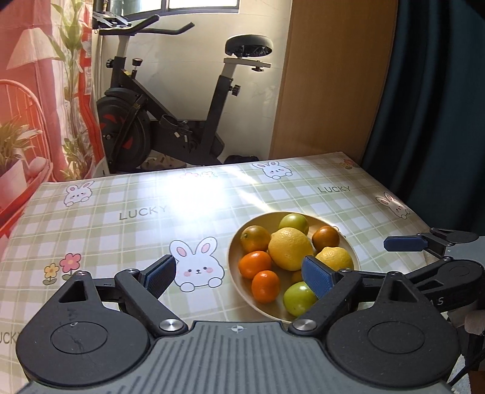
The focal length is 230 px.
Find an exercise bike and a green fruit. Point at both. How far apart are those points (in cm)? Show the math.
Exercise bike: at (130, 136), depth ≈ 108.1 cm
Green fruit: at (295, 220), depth ≈ 32.6 cm
Difference in the image plane ≈ 76.6 cm
Depth difference = 108.1 - 32.6 = 75.5 cm
Straight-line distance = sqrt(difference in the image plane^2 + depth difference^2) = sqrt(76.6^2 + 75.5^2) = 107.6 cm
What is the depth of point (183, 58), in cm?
108.1
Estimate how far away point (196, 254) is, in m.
0.32
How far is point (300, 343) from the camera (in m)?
0.05
